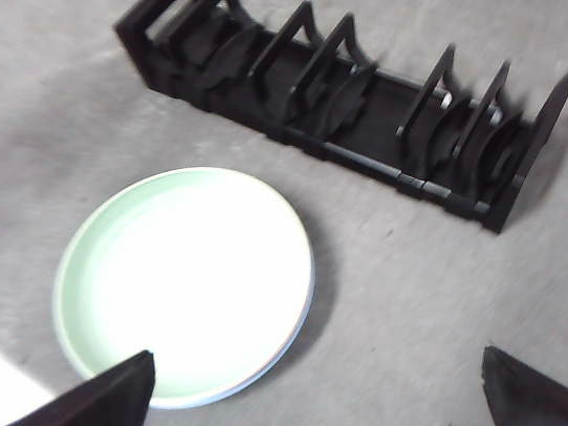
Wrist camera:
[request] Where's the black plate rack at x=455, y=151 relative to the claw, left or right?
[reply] Right, that's it.
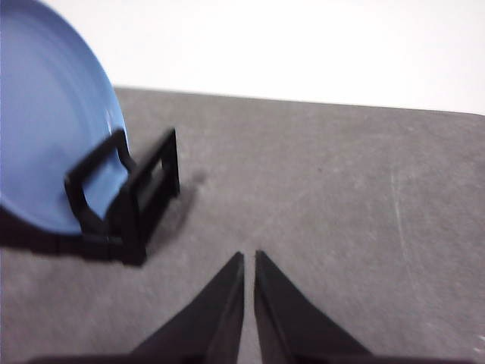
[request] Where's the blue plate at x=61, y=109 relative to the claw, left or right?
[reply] Left, that's it.
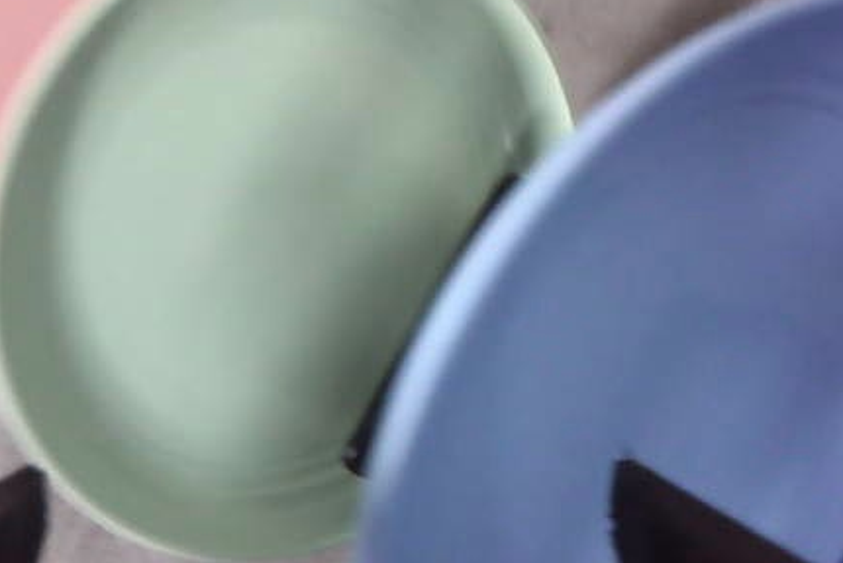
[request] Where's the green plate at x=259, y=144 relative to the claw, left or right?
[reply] Left, that's it.
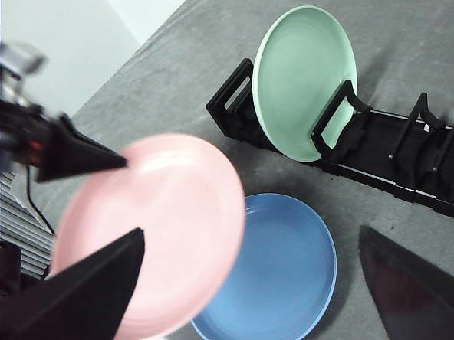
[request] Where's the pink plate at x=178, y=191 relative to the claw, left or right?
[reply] Left, that's it.
